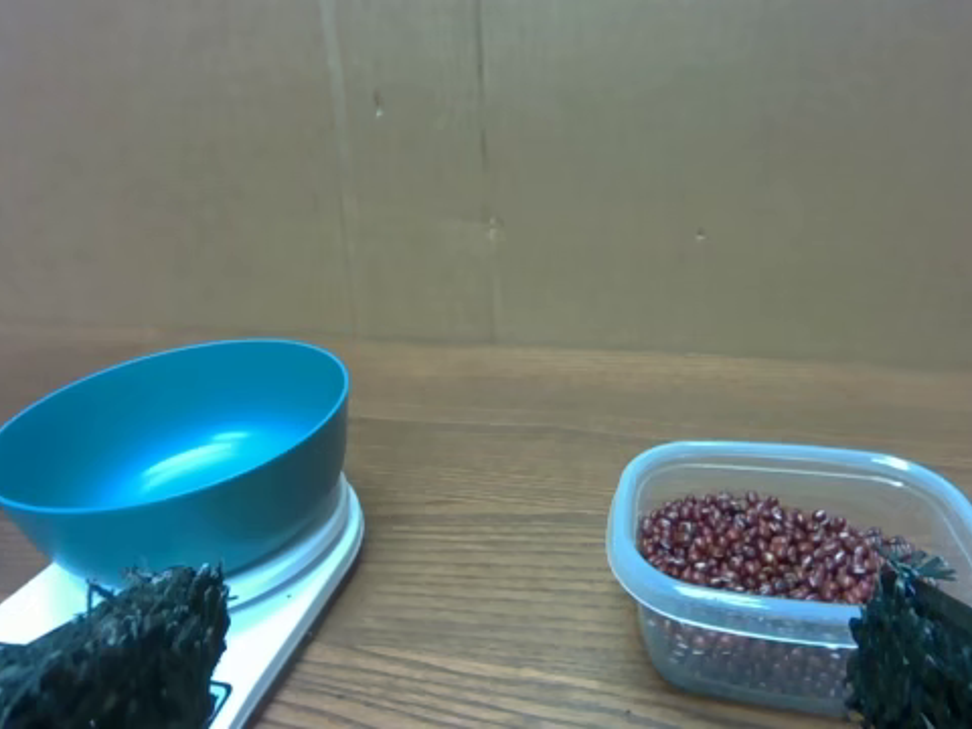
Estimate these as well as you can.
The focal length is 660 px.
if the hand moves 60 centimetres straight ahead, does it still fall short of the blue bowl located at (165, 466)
No.
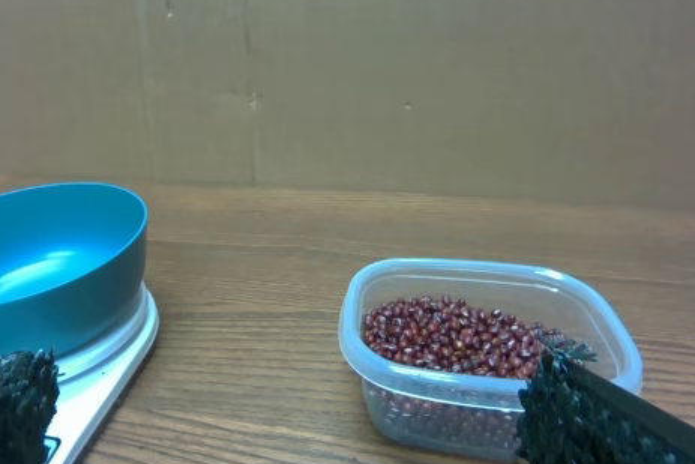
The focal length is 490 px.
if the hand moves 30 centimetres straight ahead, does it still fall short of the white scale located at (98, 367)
No.
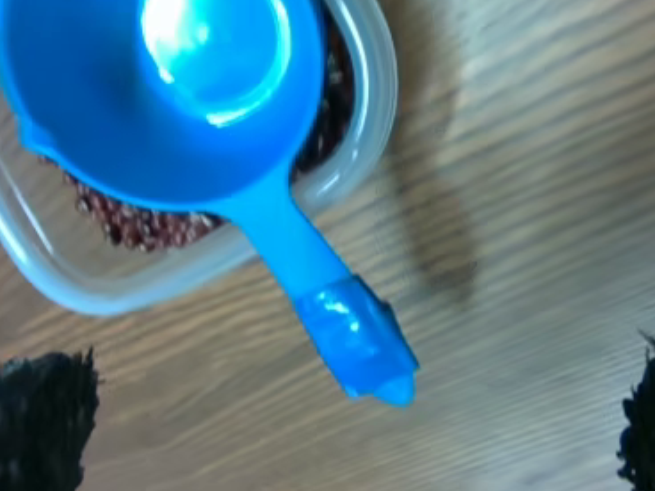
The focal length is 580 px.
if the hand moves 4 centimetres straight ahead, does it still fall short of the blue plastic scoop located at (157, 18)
Yes.
